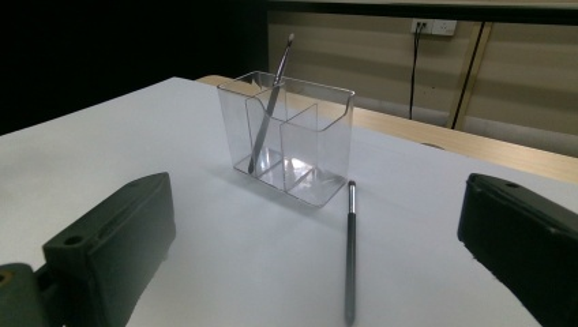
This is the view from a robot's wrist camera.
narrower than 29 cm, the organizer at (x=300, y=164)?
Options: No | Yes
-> Yes
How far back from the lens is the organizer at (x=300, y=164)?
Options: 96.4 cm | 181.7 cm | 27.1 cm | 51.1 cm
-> 27.1 cm
